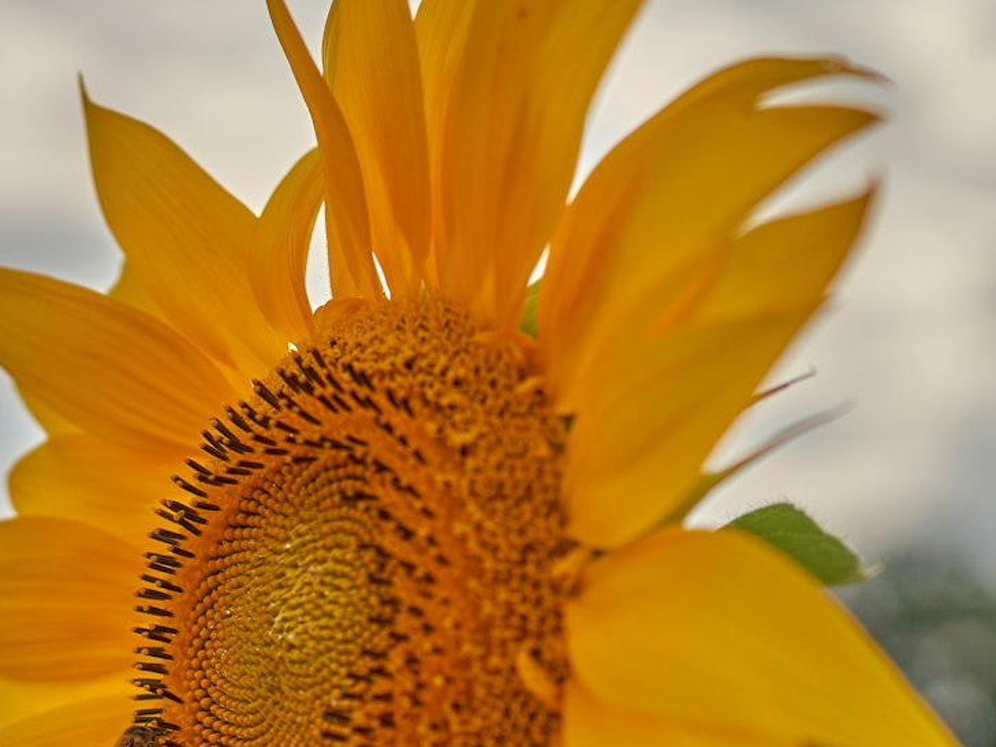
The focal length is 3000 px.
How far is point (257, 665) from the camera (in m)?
0.44
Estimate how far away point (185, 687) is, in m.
0.46
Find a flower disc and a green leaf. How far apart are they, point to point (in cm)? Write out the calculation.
Flower disc: at (357, 620), depth ≈ 42.2 cm
Green leaf: at (806, 544), depth ≈ 39.5 cm
Difference across the image ≈ 6.0 cm
Depth difference = 42.2 - 39.5 = 2.7 cm
Distance = √(difference across the image² + depth difference²) = √(6.0² + 2.7²) = 6.6 cm
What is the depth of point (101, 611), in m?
0.48
